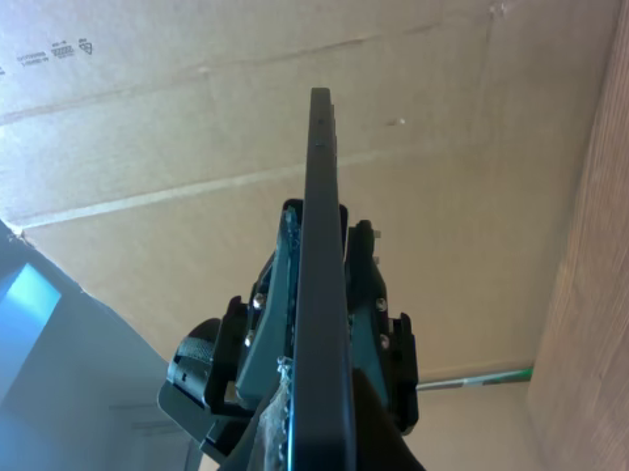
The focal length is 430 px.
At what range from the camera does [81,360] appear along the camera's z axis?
7.443 ft

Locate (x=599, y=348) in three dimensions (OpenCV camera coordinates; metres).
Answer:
(0.379, 0.151, 0.543)

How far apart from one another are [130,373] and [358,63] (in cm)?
242.6

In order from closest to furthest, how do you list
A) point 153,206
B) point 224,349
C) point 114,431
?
point 224,349, point 153,206, point 114,431

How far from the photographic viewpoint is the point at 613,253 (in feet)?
1.54

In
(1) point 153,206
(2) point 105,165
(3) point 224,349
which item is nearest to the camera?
(3) point 224,349

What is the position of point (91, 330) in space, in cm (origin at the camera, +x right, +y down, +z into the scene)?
(-111.7, 47.6, 218.0)

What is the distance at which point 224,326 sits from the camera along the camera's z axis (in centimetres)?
22.2

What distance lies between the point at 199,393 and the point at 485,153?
16.50 inches

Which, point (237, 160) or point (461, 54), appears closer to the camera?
point (461, 54)

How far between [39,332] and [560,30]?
2139 mm

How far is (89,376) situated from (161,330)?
73.90 inches

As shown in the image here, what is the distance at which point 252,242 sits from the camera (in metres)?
0.63

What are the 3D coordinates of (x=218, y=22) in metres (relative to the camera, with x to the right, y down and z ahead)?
(-0.092, -0.205, 0.410)

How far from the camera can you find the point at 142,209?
0.59m

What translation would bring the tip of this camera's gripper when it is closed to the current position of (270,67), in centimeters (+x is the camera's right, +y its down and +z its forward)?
(-4.9, -20.8, 34.5)

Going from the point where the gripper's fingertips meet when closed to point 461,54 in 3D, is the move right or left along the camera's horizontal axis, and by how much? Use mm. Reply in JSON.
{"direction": "right", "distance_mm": 146}

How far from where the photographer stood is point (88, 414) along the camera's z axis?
7.584 ft

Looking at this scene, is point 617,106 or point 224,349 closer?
point 224,349

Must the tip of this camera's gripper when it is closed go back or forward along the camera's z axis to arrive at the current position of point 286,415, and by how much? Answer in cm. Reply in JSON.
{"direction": "back", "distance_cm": 2.5}

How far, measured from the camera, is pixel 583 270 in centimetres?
55.2

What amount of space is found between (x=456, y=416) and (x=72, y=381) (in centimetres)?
200.8

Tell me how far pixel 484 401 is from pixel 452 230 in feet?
2.04

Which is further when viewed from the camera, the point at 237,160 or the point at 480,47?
the point at 237,160

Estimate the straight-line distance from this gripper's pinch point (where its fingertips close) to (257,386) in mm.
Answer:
84

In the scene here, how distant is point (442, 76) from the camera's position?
17.37 inches

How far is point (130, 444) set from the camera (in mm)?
2561
